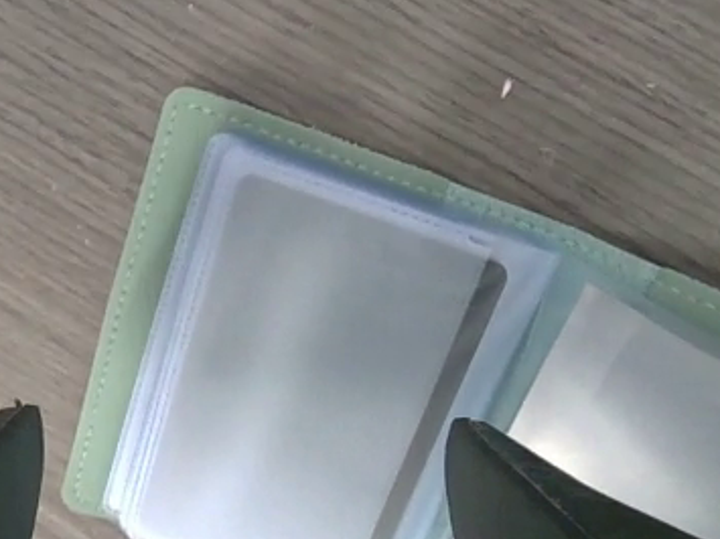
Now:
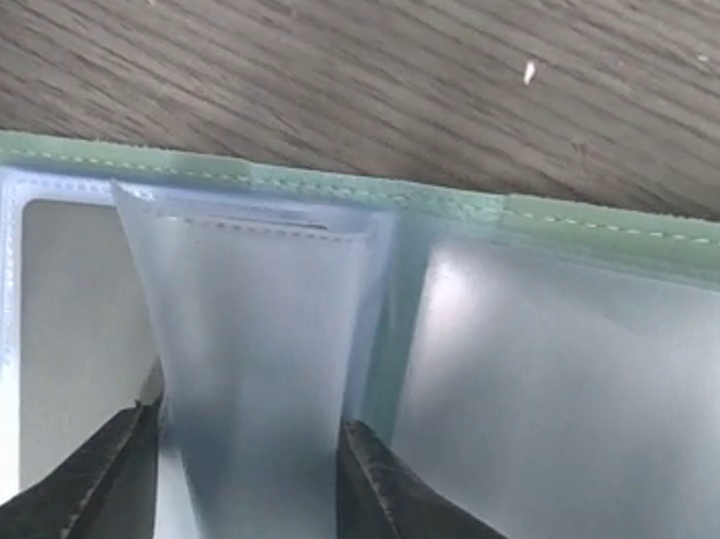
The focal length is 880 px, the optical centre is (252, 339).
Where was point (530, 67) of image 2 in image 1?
[507, 84]
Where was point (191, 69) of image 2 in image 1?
[223, 69]
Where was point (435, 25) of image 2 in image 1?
[429, 44]
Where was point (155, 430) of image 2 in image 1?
moved
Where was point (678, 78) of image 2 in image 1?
[629, 100]
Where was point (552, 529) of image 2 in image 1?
hidden
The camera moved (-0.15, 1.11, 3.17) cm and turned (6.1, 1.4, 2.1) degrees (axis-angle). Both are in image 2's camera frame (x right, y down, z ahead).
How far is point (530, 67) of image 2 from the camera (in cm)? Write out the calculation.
Match in image 1: (507, 84)
Lens distortion: small
With the camera's turn undone = (507, 84) rotated by (-6.1, -1.4, -2.1) degrees = (470, 176)
Disparity in y = 176 - 67 = 109 px
Pixels from centre = 176 - 339 = -163 px
Depth = (focal length · move down - pixels from centre · move ahead) / disparity = (880 · 1.11 - (-163) · 3.17) / 109 = (976.8 - (-516.71)) / 109 = 1493.51 / 109 = 13.7 cm
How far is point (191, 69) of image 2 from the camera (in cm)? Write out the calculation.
Match in image 1: (223, 69)
Lens distortion: small
With the camera's turn undone = (223, 69) rotated by (-6.1, -1.4, -2.1) degrees = (195, 170)
Disparity in y = 170 - 69 = 101 px
Pixels from centre = 170 - 339 = -169 px
Depth = (focal length · move down - pixels from centre · move ahead) / disparity = (880 · 1.11 - (-169) · 3.17) / 101 = (976.8 - (-535.73)) / 101 = 1512.53 / 101 = 15.0 cm
